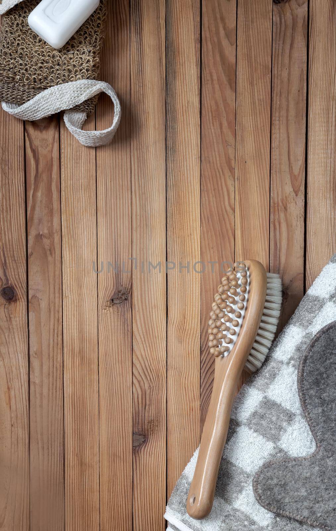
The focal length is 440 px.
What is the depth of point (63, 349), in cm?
46.9
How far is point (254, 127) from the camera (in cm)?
46.0
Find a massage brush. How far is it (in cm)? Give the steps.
Location: (233, 353)
Edges: (195, 517), (258, 262)
Span in the image = sqrt((258 - 195)^2 + (517 - 262)^2) = 263 px
Physical span: about 24.3 cm
Distance = focal length * physical span / span in the image = 440 * 24.3 / 263 = 40.7 cm
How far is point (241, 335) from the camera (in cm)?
40.0
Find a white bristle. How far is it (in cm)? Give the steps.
Location: (266, 324)
Edges: (253, 371), (278, 275)
Span in the image = sqrt((278 - 253)^2 + (371 - 275)^2) = 99 px
Physical span: about 9.6 cm
Distance = focal length * physical span / span in the image = 440 * 9.6 / 99 = 42.7 cm
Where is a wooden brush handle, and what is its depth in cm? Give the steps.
Location: (224, 398)
Edges: (193, 517), (260, 264)
Span in the image = sqrt((260 - 193)^2 + (517 - 264)^2) = 262 px
Physical span: about 23.9 cm
Distance = focal length * physical span / span in the image = 440 * 23.9 / 262 = 40.1 cm
